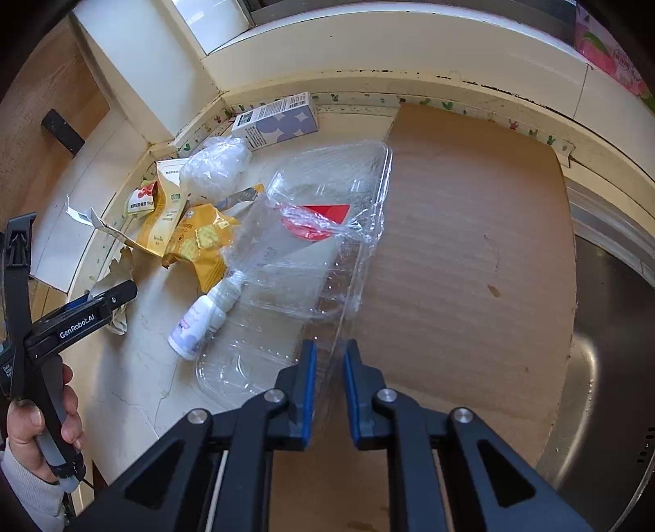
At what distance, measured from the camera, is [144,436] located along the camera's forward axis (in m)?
0.152

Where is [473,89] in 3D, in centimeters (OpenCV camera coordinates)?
(13.5, -17.8, 15.3)

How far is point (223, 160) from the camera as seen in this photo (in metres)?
0.184

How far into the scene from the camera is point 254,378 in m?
0.149

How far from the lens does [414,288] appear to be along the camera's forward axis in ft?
0.447

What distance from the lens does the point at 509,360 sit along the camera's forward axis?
10.6 centimetres

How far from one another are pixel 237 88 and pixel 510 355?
1.349 ft

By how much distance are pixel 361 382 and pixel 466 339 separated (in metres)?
0.070

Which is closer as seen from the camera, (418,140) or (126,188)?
(418,140)

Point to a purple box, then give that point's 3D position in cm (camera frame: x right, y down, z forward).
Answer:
[274, 121], at (-5.3, -15.7, 20.9)

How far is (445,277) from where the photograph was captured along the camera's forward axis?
133 millimetres

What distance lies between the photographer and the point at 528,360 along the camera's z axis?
0.334 feet

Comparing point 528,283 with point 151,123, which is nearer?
point 528,283

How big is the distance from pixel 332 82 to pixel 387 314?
246 millimetres

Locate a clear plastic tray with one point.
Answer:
[334,174]

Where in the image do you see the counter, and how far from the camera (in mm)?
(135, 393), 170 mm

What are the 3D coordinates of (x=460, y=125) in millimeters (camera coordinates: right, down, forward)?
(121, -142, 174)

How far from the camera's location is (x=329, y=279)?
15.2 centimetres

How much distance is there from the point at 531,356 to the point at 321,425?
12.5 centimetres
